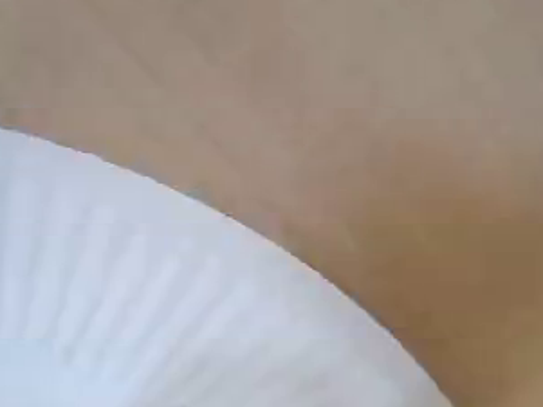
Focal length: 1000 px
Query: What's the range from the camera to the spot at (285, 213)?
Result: 11.6 centimeters
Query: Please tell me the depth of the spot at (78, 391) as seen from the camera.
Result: 12.3 centimeters
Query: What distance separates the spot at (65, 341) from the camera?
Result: 11.8 centimeters
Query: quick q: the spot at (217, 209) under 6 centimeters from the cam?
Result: No
